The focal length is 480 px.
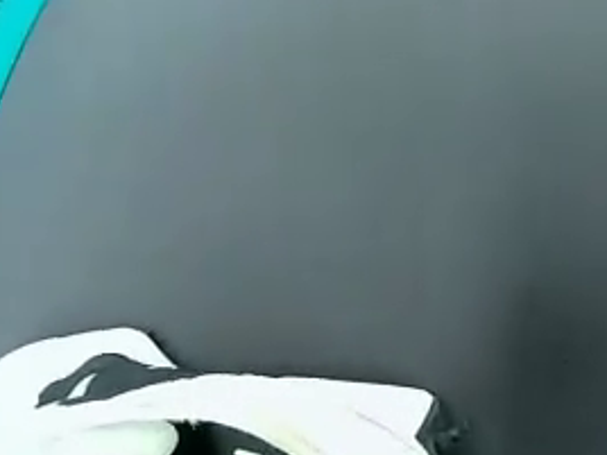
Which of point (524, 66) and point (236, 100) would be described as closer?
point (524, 66)

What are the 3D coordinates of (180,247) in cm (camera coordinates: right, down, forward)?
(-6.8, 0.8, 25.8)

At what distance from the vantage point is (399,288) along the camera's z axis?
0.21m

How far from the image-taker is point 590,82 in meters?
0.21

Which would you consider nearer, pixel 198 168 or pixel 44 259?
pixel 198 168

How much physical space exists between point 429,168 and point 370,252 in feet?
0.16

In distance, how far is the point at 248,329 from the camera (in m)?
0.23

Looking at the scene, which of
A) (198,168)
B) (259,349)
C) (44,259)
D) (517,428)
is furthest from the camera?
(44,259)

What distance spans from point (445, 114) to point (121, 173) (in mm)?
197

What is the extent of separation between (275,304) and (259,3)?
21.3 cm

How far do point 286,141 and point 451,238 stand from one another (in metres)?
0.10

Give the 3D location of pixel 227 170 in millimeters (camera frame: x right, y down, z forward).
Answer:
(-42, -32, 264)

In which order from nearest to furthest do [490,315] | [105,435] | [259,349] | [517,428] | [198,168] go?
[105,435], [517,428], [490,315], [259,349], [198,168]

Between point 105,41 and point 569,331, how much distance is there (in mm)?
399

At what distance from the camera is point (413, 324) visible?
20.1 centimetres

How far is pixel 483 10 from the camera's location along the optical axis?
252 millimetres

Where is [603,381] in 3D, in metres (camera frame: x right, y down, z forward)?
(0.125, 0.060, 0.165)

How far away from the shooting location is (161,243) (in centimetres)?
26.3

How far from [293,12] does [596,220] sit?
0.735 ft

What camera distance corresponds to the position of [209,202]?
10.25 inches

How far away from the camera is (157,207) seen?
0.897ft

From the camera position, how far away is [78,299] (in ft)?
0.91

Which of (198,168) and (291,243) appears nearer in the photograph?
(291,243)
